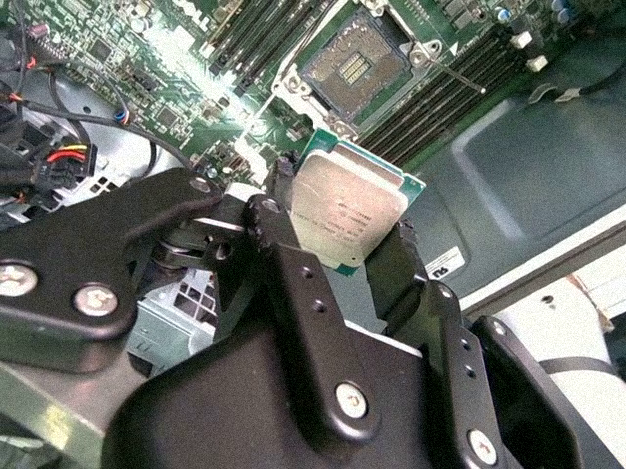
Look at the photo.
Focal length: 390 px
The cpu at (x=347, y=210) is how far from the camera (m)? 0.145 metres
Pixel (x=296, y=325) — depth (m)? 0.072 metres
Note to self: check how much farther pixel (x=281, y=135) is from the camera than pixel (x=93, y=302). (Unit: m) 0.234 metres
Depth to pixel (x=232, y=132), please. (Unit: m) 0.294 metres
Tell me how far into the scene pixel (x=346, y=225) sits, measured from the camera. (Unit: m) 0.149 metres
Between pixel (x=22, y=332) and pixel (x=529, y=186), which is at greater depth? Pixel (x=529, y=186)
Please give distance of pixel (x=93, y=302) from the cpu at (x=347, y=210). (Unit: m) 0.099 metres
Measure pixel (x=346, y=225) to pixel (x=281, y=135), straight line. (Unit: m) 0.166 metres
